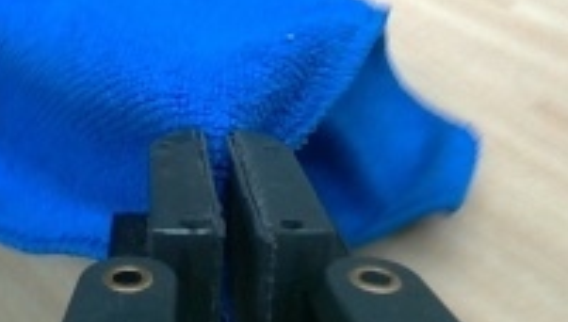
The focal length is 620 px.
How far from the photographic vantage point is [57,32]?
15.1cm

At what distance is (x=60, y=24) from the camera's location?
15.3cm

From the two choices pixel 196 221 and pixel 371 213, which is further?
pixel 371 213

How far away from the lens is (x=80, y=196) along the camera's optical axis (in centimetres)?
16.0

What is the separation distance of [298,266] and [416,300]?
1.4cm

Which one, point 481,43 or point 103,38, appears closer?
point 103,38

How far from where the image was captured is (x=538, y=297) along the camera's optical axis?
0.206 metres

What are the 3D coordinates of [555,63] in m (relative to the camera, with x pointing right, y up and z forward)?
(0.109, 0.041, 0.277)

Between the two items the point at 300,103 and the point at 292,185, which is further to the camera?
the point at 300,103

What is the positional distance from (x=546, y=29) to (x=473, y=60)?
0.042 metres

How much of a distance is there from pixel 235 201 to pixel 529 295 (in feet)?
0.471

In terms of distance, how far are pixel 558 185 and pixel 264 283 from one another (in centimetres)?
18.6

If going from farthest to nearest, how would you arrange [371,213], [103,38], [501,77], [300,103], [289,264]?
1. [501,77]
2. [371,213]
3. [103,38]
4. [300,103]
5. [289,264]

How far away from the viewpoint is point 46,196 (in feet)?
0.546

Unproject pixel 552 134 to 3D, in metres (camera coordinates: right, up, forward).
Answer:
(0.097, 0.010, 0.250)

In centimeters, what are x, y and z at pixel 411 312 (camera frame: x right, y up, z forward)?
(1.3, -1.6, 6.8)

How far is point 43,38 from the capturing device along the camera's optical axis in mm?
150

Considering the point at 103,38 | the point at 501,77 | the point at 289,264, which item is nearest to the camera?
the point at 289,264

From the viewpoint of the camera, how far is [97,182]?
15.4cm

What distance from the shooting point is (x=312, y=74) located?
0.120 meters

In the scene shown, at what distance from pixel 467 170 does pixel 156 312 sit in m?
0.158

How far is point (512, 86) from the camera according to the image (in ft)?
0.870
